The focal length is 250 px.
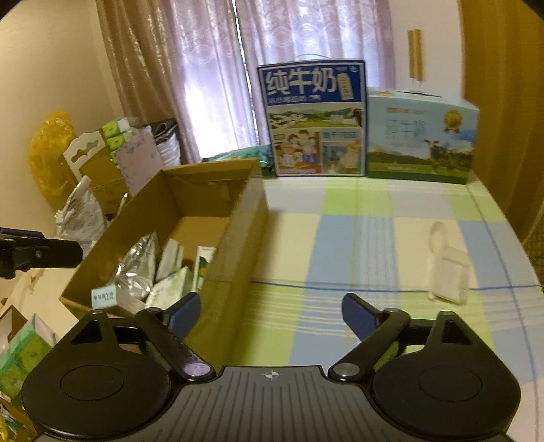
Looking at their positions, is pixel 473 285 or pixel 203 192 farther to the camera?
pixel 203 192

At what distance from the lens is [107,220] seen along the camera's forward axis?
3.453 feet

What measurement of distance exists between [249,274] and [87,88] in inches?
76.18

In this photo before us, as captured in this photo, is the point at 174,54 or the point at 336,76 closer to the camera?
the point at 336,76

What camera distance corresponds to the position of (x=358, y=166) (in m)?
0.560

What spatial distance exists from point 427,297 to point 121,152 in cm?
123.9

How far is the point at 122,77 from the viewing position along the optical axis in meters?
1.361

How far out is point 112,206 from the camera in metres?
1.088

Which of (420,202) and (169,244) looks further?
(420,202)

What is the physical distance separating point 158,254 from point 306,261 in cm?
25.4

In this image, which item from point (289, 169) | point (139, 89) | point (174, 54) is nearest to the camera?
point (289, 169)

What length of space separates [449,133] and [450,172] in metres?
0.101

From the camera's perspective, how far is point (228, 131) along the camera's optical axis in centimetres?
155.3

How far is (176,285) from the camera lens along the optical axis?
33.6 centimetres

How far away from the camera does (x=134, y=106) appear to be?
5.034 ft

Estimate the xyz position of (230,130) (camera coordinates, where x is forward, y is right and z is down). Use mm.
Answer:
(1545, -264, -678)

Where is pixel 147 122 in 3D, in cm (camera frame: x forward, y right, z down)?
(162.8, -94.2, -85.5)

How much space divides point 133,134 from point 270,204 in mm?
1120

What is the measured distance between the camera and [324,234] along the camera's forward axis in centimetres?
45.6

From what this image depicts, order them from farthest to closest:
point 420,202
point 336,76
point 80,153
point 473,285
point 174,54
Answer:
point 174,54 → point 80,153 → point 420,202 → point 336,76 → point 473,285

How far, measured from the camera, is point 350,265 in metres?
0.393

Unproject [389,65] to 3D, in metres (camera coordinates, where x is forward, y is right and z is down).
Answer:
(1.048, 0.643, -0.920)

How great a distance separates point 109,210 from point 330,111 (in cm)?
113.1
